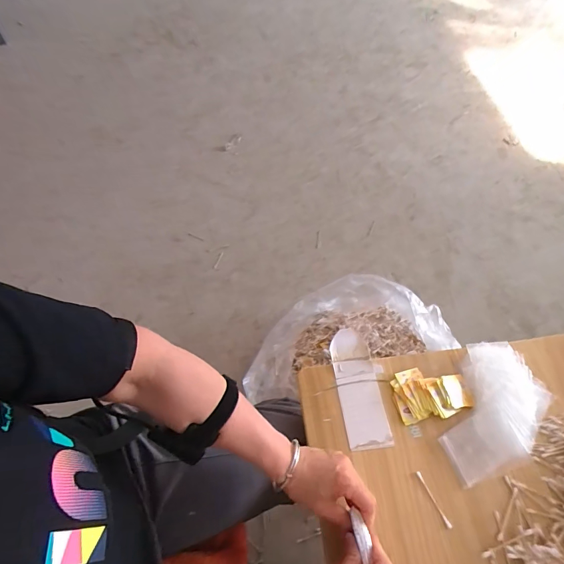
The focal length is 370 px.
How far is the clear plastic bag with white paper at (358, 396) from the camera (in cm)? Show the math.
Edge pixels: (348, 328), (372, 449)
Real size ≈ 18.2 cm
Size in the image = √((372 − 348)² + (449 − 328)²) = 123 px
Distance from the camera = focal length × real size ÷ size in the image = 370 × 18.2 ÷ 123 = 54.7 cm
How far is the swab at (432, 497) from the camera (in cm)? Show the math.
Edge pixels: (416, 471), (451, 529)
Real size ≈ 8.5 cm
Size in the image = √((451 − 416)² + (529 − 471)²) = 68 px
Distance from the camera = focal length × real size ÷ size in the image = 370 × 8.5 ÷ 68 = 46.2 cm
